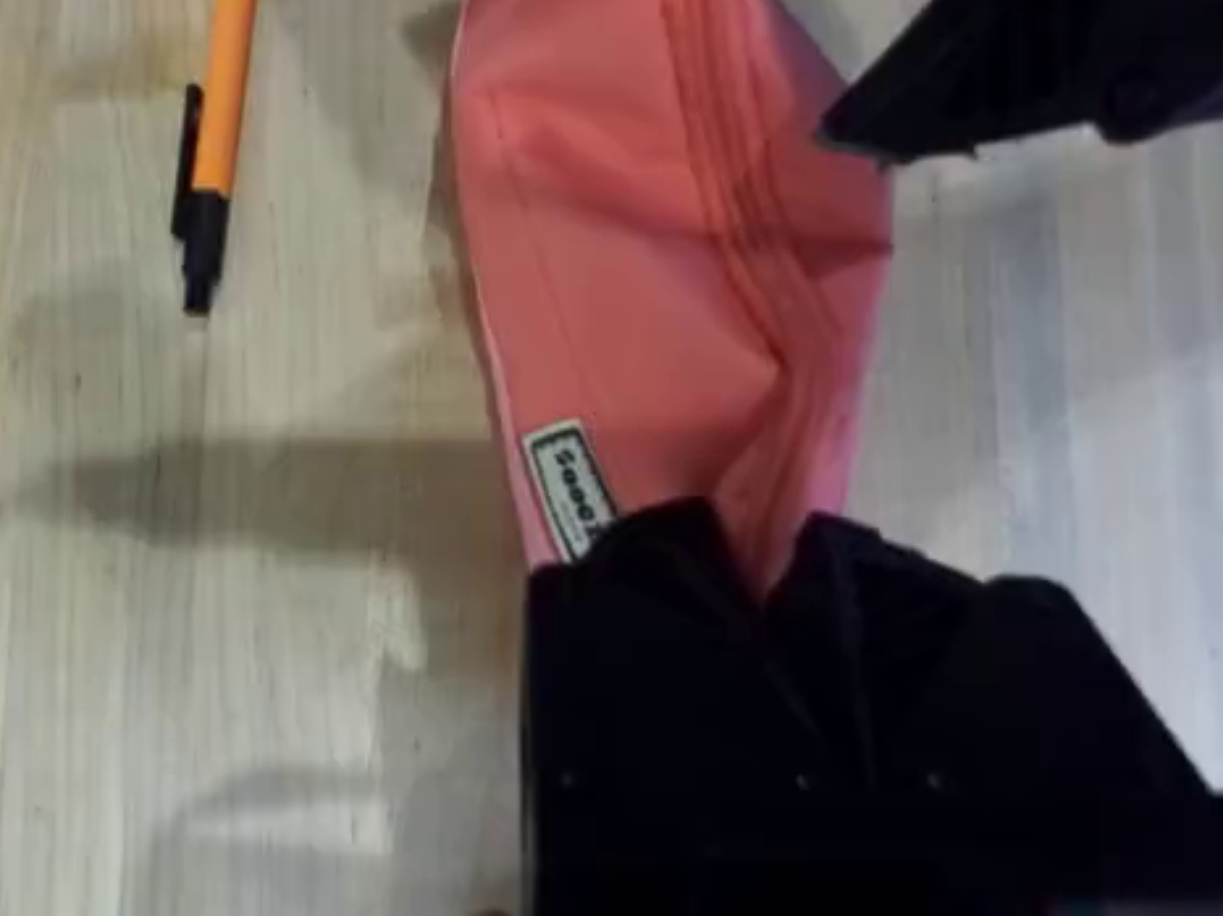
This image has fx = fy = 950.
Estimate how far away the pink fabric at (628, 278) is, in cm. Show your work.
True size ≈ 9.4 cm
Endpoints: (476, 278), (883, 278)
Apparent size = 883 - 476 = 407 px
Distance = focal length * true size / apparent size = 950 * 9.4 / 407 = 21.9 cm
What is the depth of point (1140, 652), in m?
0.278
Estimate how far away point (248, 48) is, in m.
0.268
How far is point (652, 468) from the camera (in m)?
0.214
